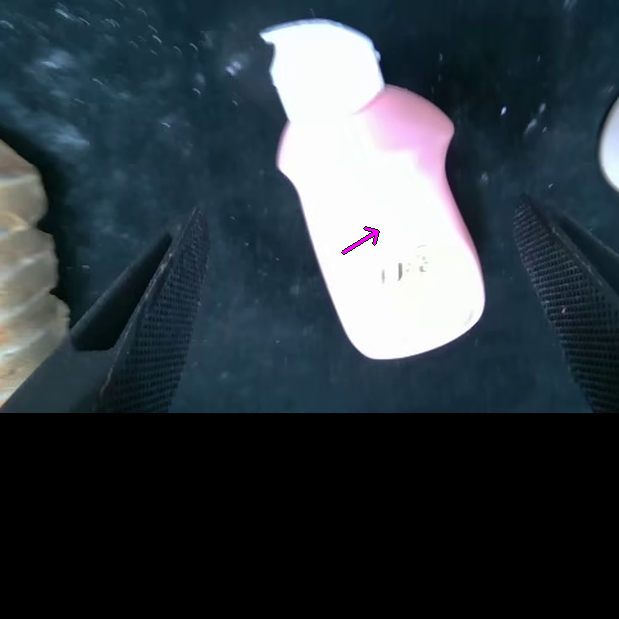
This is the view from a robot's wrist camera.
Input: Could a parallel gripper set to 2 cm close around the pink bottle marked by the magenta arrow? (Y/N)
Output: N
